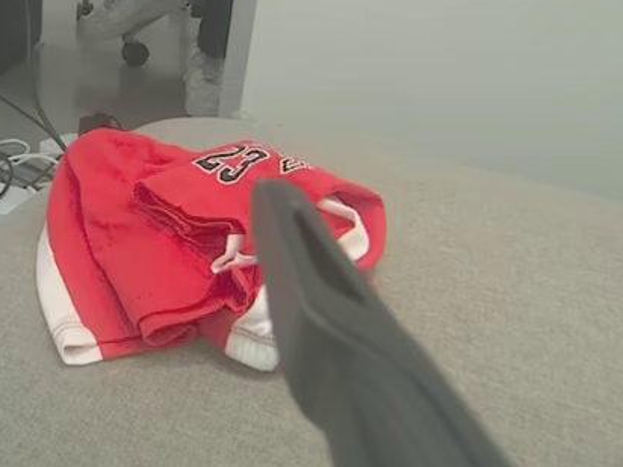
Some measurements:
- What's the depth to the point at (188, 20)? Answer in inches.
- Approximately 76.9 in.
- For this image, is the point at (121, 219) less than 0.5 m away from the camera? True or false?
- True
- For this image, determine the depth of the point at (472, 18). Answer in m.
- 0.863 m.
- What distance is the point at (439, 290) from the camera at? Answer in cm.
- 42.3 cm.
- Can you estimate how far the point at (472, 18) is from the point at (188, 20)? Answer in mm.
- It's about 1241 mm.
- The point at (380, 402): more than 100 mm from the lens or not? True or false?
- False
